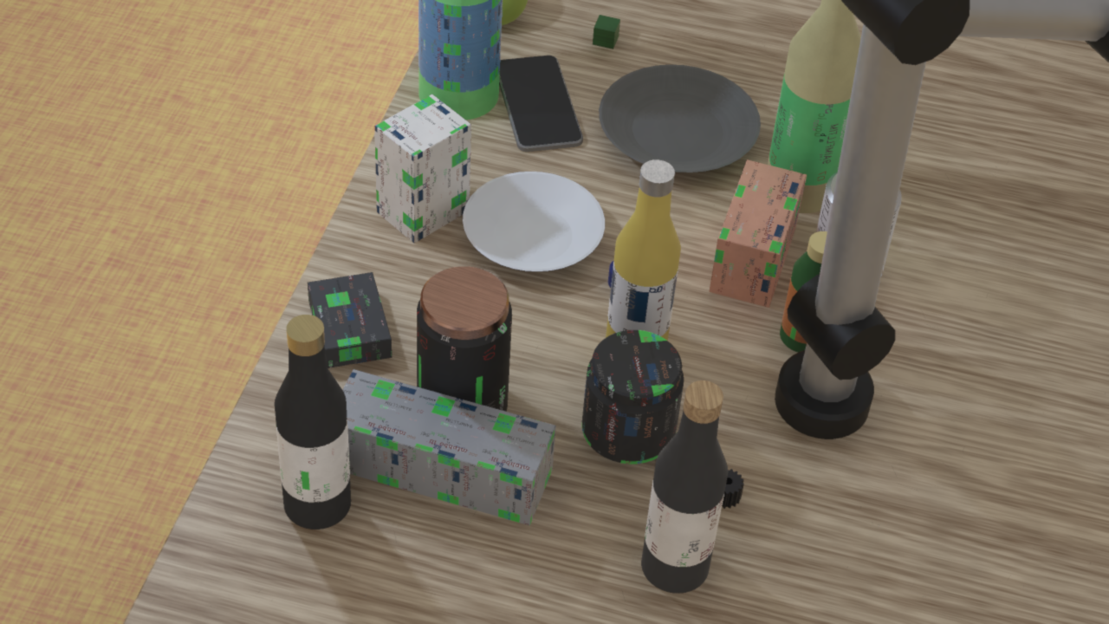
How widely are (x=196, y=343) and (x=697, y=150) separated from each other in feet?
3.28

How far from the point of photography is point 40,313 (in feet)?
8.91

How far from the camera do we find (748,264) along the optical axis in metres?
1.81

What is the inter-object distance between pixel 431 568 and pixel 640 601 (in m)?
0.18

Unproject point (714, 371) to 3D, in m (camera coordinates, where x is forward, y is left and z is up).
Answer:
(1.780, -0.154, -0.057)

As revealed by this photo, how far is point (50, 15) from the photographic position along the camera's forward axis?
3.18m

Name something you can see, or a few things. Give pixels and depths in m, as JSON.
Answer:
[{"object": "plate", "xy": [679, 117], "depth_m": 2.023}, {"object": "bottle", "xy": [312, 432], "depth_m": 1.531}]

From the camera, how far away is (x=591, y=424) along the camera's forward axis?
5.515 feet

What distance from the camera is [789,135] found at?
1.87 metres

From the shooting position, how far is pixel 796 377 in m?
1.73

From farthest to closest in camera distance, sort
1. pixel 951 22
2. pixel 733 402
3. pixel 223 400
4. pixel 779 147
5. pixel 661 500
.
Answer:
pixel 223 400
pixel 779 147
pixel 733 402
pixel 661 500
pixel 951 22

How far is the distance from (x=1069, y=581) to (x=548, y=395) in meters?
0.50

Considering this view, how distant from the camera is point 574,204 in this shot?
6.257 ft

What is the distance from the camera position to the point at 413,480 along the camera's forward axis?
1.65 meters

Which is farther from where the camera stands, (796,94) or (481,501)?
(796,94)

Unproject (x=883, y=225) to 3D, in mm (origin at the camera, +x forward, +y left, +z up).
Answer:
(1547, -275, 72)

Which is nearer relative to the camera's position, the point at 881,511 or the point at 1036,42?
the point at 881,511

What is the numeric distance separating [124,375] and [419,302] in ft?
3.69
